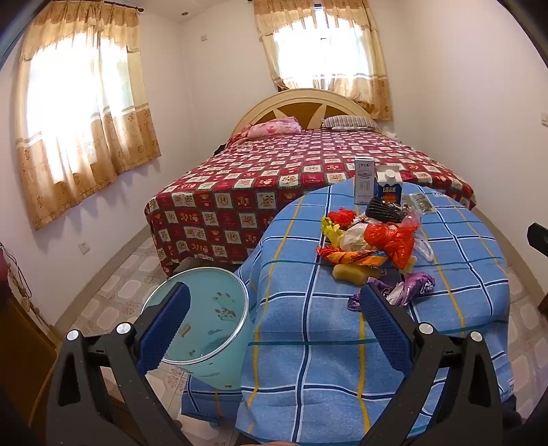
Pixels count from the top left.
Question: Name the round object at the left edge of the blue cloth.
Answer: A pale green tub

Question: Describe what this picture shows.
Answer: A robot's gripper is in view over a bedroom where a pile of colourful wrappers and other items lies on a blue checked cloth beside a pale green tub, with a red patterned bed behind.

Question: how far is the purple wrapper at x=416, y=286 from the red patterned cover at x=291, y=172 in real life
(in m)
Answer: 0.748 m

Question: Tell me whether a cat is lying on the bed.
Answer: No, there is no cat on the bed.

